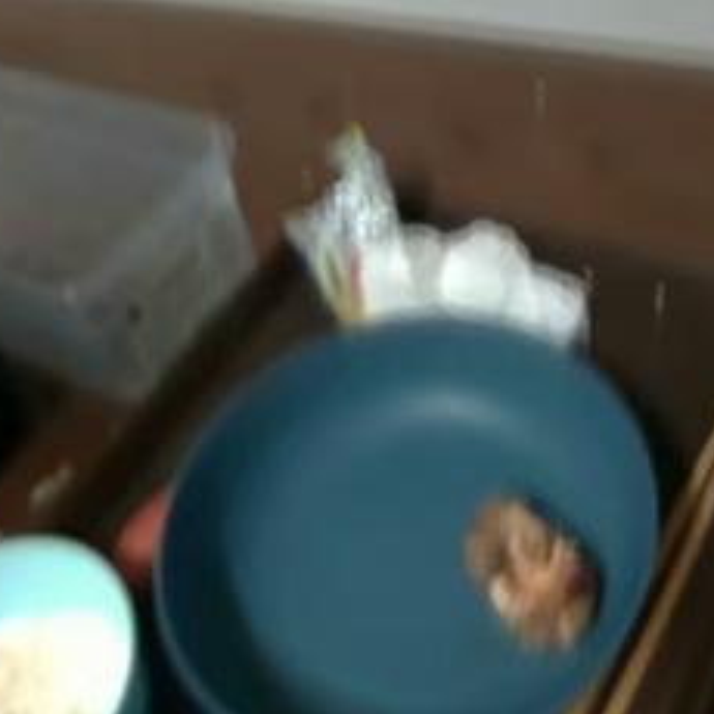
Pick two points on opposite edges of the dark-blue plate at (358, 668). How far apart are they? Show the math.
Physical size ≈ 19.7 cm
Edge pixels: (162, 551), (653, 551)
Apparent size = 653 - 162 = 491 px
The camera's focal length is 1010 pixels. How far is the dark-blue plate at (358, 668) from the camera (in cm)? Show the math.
Distance from the camera = focal length · physical size / apparent size = 1010 · 19.7 / 491 = 40.5 cm
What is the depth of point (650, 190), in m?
0.587
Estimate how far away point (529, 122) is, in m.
0.653
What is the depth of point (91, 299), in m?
0.465
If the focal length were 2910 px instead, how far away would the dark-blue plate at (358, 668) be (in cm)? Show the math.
Distance from the camera = focal length · physical size / apparent size = 2910 · 19.7 / 491 = 116.8 cm
